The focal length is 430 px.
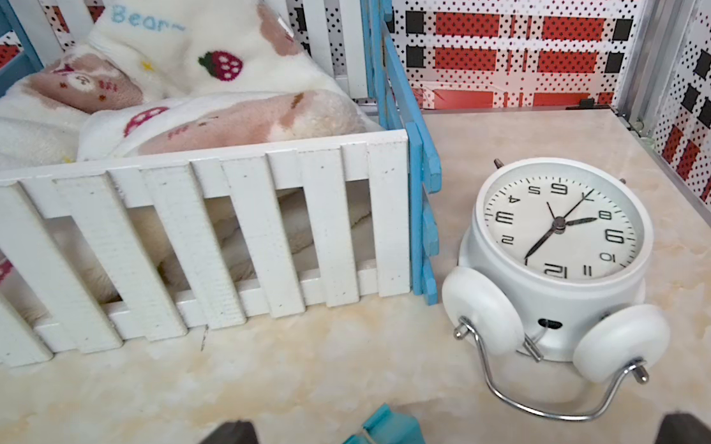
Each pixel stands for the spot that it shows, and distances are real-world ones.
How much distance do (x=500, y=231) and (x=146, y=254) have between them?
0.587ft

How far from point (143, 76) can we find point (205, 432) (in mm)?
288

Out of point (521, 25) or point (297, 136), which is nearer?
point (297, 136)

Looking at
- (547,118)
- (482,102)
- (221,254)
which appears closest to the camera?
(221,254)

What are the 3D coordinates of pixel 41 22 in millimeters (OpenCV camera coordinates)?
(-253, -156, 422)

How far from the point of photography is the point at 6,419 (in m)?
0.25

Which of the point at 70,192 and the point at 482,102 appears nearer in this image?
the point at 70,192

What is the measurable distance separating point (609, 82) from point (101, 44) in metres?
0.50

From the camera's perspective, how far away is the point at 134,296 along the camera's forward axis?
246 mm

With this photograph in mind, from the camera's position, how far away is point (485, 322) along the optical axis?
20.0 cm

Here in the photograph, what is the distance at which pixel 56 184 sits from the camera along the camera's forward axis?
0.679 ft

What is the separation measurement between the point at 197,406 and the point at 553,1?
17.56 inches

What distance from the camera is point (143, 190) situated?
0.21 meters

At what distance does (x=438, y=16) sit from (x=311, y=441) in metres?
0.39

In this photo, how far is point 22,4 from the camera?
41.4 centimetres

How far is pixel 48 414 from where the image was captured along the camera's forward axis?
0.25m

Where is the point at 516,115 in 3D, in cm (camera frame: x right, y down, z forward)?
(17.2, -10.6, 42.7)

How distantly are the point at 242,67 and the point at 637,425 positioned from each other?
37.8 centimetres

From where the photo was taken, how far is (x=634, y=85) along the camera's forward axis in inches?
17.18

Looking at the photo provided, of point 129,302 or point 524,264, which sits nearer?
point 524,264

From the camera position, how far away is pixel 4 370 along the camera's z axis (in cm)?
26.8

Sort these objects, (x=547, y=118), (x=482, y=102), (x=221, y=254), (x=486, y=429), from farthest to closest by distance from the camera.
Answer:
(x=482, y=102) > (x=547, y=118) > (x=221, y=254) > (x=486, y=429)

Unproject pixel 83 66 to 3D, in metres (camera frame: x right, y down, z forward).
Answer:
(-0.203, -0.114, 0.387)
